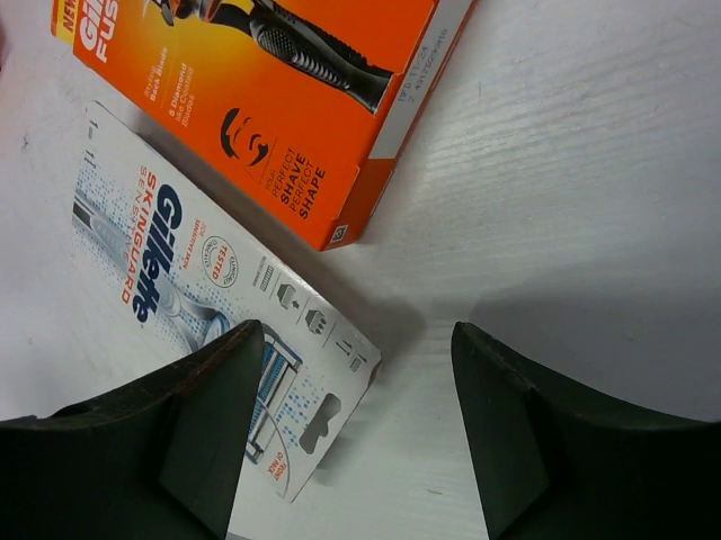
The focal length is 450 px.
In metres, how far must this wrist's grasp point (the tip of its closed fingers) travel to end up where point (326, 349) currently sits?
0.029

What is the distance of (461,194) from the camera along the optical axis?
0.149 m

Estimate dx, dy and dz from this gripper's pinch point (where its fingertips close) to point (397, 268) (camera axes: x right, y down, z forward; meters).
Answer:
(0.018, -0.019, 0.020)

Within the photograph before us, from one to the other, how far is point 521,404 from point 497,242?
7.0 centimetres

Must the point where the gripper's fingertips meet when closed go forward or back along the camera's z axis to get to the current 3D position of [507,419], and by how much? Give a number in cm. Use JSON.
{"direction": "back", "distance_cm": 5.5}

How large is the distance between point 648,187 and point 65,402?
45.4 centimetres

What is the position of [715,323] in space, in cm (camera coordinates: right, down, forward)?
(9.6, 1.5, 11.7)

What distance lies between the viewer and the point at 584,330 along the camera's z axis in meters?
0.136

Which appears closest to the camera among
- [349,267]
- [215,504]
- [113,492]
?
[113,492]

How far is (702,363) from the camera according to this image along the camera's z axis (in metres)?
0.121

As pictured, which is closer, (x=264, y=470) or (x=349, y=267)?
(x=349, y=267)

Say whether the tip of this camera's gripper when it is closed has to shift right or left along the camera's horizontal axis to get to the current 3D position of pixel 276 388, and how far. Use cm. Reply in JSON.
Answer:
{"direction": "left", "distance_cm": 3.3}

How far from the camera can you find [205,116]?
17.4 cm

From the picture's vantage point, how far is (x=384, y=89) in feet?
0.422

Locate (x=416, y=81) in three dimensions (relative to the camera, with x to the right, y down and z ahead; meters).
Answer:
(0.018, -0.057, 0.133)

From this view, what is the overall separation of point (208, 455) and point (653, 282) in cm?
12.5

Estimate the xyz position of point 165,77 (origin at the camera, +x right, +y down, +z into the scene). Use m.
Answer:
(-0.080, -0.080, 0.183)

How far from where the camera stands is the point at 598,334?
134mm

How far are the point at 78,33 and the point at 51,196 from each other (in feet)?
0.503

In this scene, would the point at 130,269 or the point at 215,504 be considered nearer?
the point at 215,504

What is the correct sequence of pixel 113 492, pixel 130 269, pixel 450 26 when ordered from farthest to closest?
pixel 130 269
pixel 450 26
pixel 113 492

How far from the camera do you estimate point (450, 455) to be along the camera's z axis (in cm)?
17.3

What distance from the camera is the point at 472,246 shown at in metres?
0.150

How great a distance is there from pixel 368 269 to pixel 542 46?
0.095m

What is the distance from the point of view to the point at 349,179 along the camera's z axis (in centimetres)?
14.2

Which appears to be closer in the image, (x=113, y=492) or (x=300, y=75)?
(x=113, y=492)

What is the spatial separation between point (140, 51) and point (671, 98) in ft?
0.645
